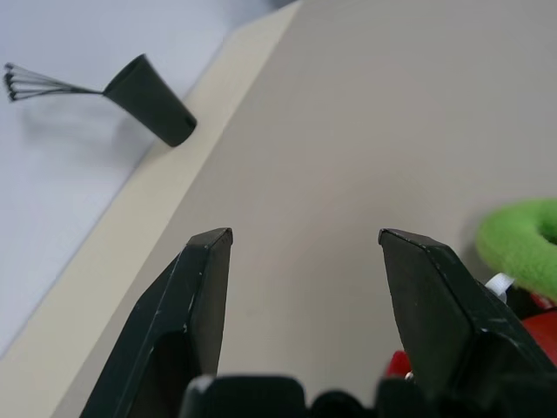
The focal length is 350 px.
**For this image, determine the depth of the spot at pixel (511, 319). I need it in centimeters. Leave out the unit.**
6.2

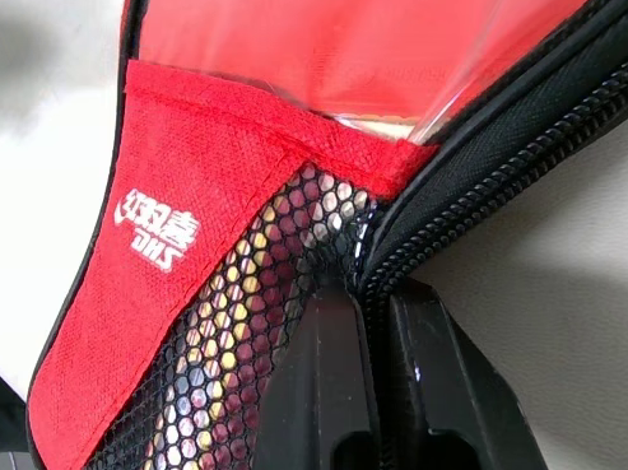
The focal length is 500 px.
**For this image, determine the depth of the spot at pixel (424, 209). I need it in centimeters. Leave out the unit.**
7.7

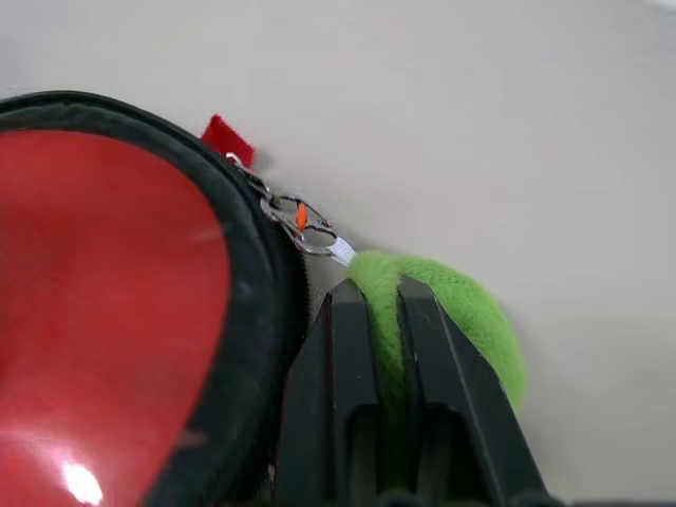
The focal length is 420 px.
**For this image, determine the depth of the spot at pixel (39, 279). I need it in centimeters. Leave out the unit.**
11.2

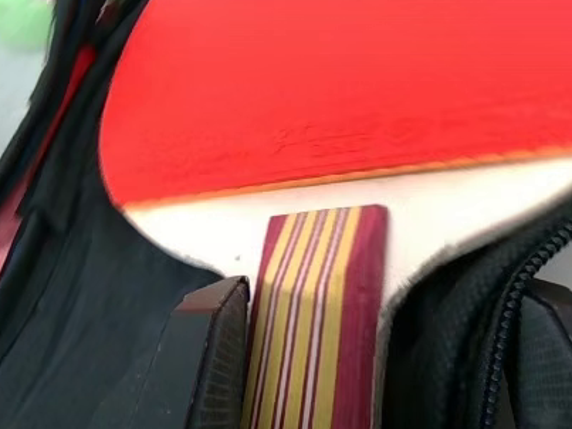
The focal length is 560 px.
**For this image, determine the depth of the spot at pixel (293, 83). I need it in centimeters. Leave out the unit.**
12.3

